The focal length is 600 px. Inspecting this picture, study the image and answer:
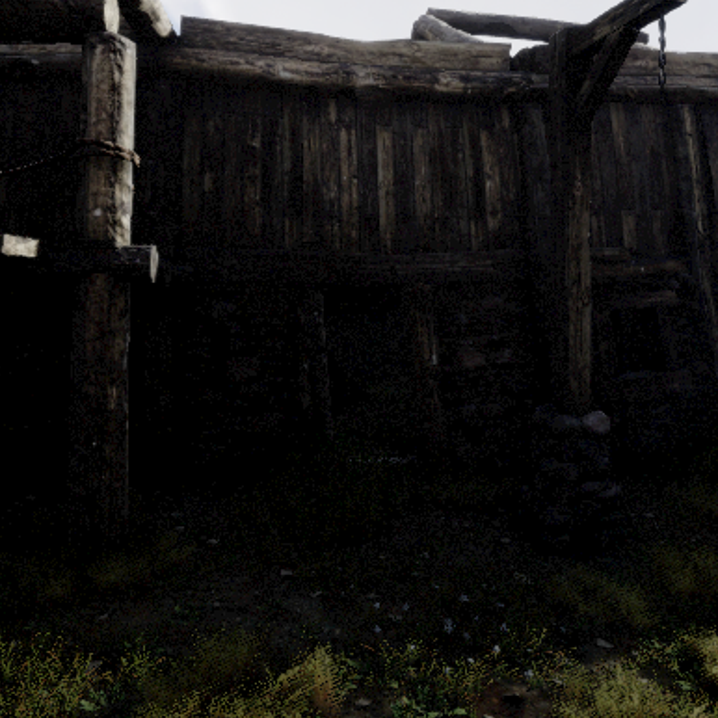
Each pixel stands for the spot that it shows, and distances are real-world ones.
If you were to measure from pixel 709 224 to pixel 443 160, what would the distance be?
4.04 meters

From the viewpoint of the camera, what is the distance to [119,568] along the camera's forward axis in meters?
4.60

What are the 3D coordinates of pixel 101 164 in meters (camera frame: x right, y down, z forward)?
(-2.10, -1.62, 4.94)

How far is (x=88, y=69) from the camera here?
4963 mm

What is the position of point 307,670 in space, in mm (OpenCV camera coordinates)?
(-260, 1651, 3339)

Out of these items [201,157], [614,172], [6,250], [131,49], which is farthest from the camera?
[614,172]

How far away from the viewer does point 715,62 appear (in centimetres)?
823

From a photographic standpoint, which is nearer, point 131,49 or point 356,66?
point 131,49

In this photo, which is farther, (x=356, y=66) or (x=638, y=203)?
(x=638, y=203)

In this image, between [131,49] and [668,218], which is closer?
[131,49]

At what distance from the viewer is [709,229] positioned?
818 centimetres

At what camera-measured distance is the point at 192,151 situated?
23.7 ft

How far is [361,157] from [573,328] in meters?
3.69

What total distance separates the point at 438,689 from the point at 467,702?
0.61 feet

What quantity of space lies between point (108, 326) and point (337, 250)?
325 cm

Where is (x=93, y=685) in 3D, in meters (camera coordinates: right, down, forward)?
(-1.44, 1.77, 3.50)

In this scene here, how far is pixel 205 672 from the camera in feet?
11.3

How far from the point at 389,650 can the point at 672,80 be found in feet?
27.5

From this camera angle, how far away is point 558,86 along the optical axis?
17.2 ft

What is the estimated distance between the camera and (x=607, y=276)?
791 cm

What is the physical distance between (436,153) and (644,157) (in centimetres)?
307

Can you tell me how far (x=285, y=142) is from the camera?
7427 millimetres

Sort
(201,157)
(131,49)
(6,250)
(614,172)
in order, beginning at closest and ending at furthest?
1. (6,250)
2. (131,49)
3. (201,157)
4. (614,172)
